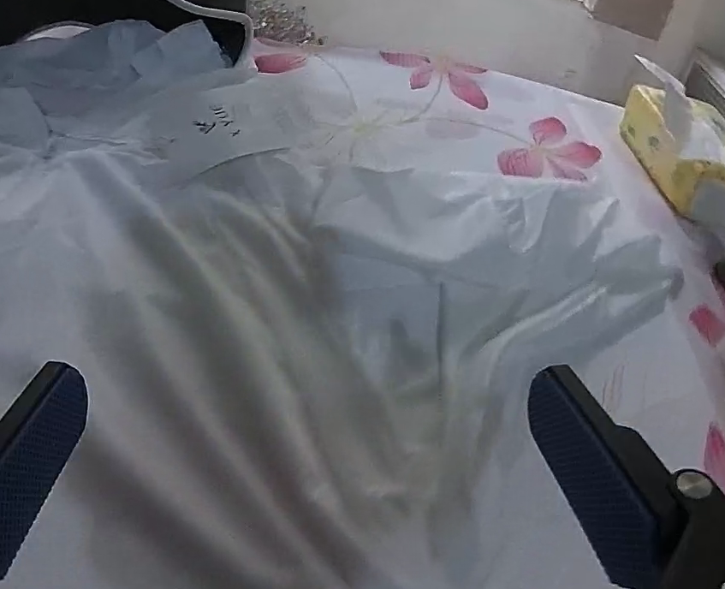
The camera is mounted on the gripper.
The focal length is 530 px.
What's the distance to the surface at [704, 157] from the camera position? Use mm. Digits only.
300
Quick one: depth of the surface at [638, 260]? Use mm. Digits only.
281
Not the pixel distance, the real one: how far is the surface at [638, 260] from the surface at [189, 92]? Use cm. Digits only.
29.6
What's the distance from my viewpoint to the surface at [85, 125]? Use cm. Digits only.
27.9
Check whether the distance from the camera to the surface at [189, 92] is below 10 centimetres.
no
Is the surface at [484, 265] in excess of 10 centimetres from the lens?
yes
